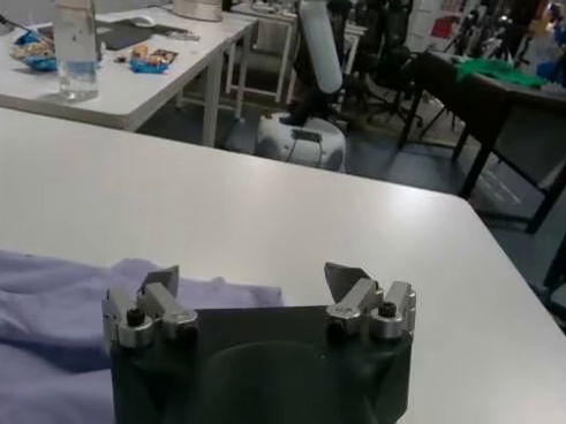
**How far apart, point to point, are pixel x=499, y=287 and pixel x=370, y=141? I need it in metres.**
around 2.9 metres

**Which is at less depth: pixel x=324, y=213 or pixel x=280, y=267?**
pixel x=280, y=267

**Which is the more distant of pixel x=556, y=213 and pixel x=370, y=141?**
pixel x=370, y=141

